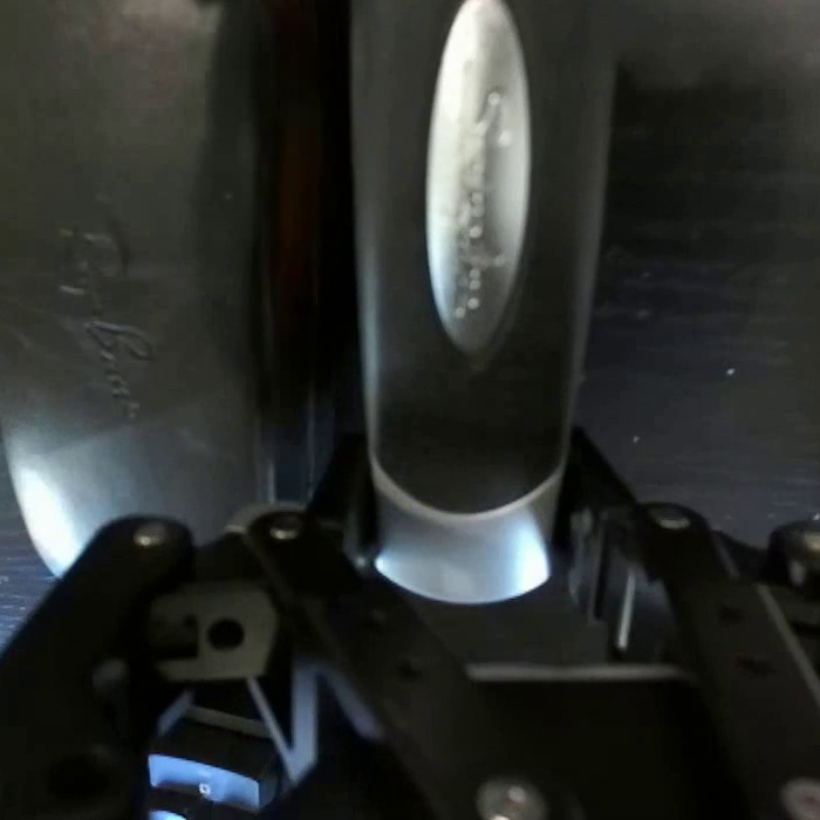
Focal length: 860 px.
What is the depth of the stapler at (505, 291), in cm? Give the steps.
Physical span ≈ 3.5 cm
Edge pixels: (359, 291), (590, 291)
Apparent span = 590 − 359 = 231 px
Distance = focal length × physical span ÷ apparent span = 860 × 3.5 ÷ 231 = 13.0 cm
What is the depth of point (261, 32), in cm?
14.4
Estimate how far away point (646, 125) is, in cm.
17.2
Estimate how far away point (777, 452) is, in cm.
19.0
